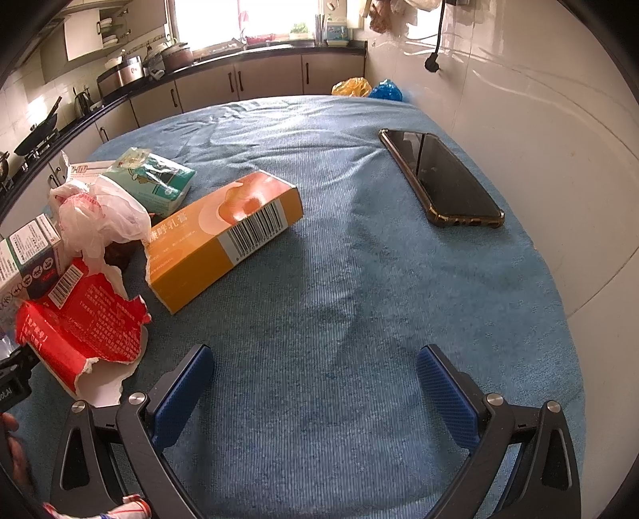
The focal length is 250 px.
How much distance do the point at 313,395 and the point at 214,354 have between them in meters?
0.053

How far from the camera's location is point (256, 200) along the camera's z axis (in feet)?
0.455

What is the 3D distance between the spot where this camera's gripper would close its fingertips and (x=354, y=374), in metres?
0.030

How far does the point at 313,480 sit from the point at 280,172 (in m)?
0.218

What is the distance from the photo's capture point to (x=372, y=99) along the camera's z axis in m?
0.358

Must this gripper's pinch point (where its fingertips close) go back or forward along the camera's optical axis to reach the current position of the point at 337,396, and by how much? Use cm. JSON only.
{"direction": "back", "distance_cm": 2.9}

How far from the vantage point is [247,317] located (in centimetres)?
12.3

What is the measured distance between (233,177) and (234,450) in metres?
0.203

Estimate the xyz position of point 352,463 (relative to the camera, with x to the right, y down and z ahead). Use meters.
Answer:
(0.016, 0.080, 0.081)

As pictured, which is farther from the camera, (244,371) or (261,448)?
(244,371)

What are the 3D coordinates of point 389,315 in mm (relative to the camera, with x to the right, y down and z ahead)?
(39, 21, 122)

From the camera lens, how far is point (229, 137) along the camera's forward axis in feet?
0.832

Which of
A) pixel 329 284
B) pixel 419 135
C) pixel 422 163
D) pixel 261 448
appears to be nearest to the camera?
pixel 261 448

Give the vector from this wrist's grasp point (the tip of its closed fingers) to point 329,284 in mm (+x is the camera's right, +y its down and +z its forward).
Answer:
(7, -32, 5)

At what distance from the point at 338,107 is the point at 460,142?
293mm

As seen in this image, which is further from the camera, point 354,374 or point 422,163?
point 422,163

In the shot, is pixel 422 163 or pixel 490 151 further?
pixel 490 151

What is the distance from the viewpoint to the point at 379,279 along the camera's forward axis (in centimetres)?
13.6

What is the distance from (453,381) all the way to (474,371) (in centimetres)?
4.4

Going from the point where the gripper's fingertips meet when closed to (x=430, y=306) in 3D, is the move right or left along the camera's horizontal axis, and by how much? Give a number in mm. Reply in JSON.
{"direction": "right", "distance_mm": 63}

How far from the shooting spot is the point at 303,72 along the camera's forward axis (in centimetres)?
97.0

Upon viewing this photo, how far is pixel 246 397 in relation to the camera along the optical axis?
9.9 cm

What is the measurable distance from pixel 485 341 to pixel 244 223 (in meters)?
0.152

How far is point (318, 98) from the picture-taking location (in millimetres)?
346

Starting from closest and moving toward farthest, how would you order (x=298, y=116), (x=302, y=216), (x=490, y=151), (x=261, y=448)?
(x=261, y=448), (x=302, y=216), (x=298, y=116), (x=490, y=151)

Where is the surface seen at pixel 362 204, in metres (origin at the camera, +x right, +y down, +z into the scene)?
(0.035, -0.053, 0.173)

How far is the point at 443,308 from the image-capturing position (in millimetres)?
123
